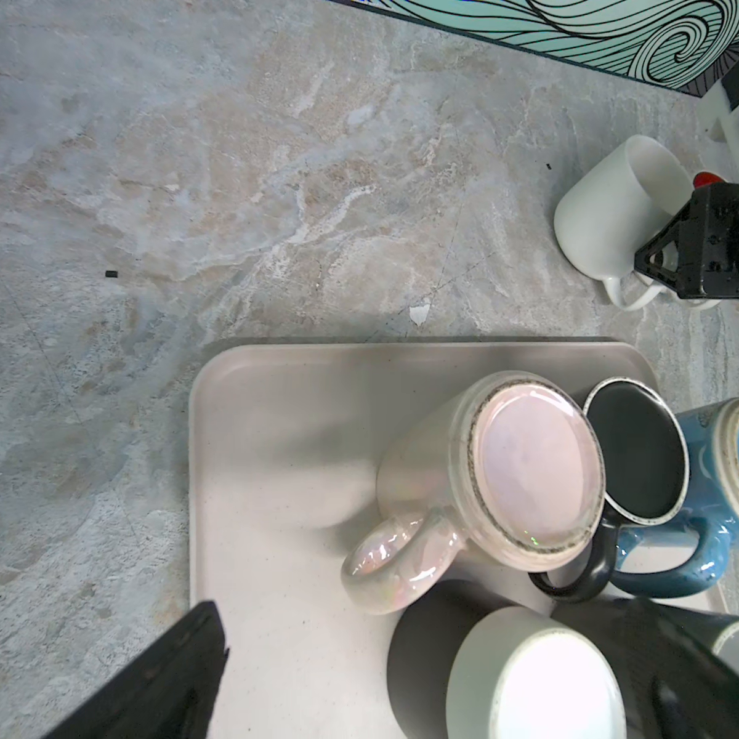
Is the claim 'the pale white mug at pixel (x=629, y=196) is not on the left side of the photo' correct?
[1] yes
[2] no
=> 1
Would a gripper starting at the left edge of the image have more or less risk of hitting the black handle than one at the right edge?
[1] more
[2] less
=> 2
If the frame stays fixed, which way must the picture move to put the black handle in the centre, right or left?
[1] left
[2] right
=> 1
